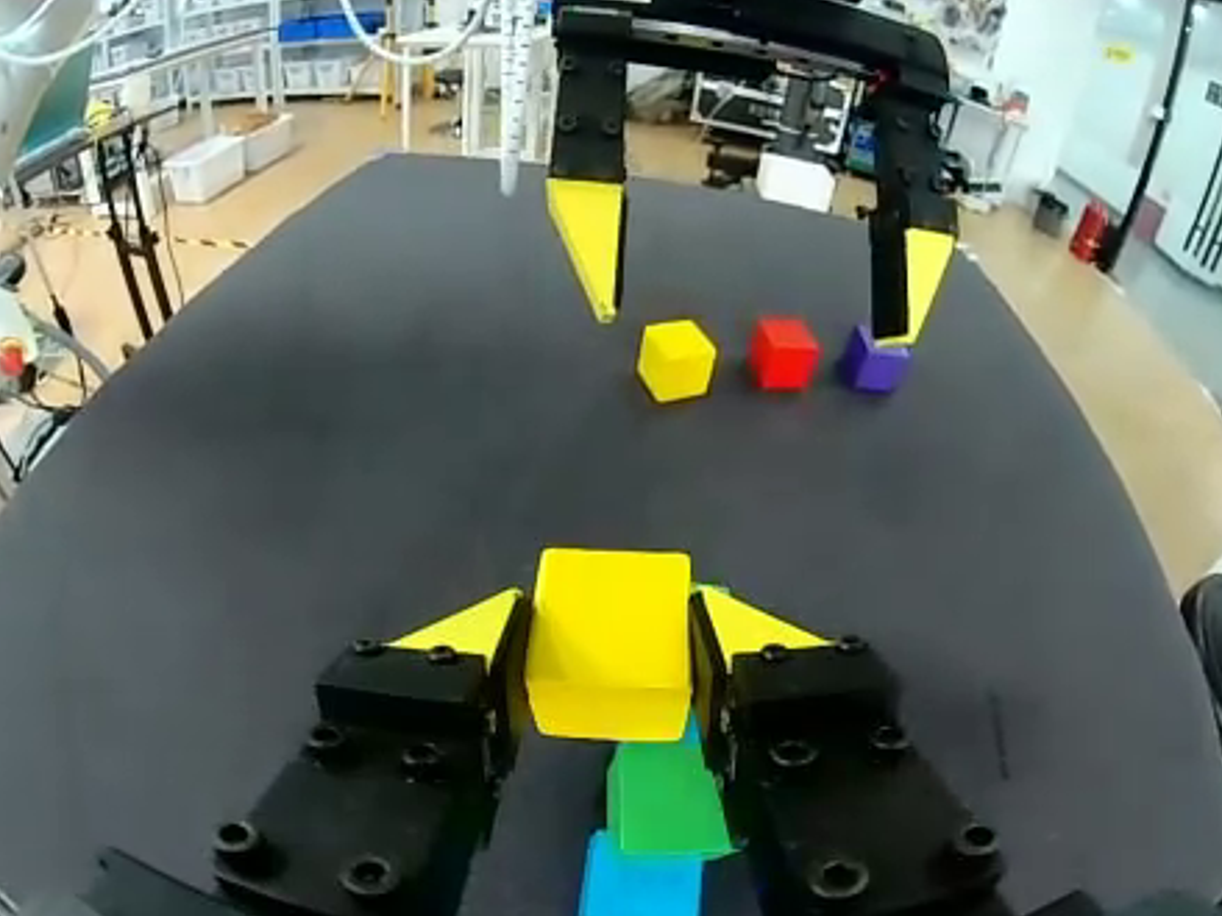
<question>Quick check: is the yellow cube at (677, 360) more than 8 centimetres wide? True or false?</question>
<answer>False.</answer>
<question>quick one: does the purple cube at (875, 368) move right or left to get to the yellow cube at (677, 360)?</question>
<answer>Left.</answer>
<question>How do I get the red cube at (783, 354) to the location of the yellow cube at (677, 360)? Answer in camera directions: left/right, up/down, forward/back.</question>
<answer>6.3 centimetres to the left / 0.4 centimetres down / 2.2 centimetres back.</answer>
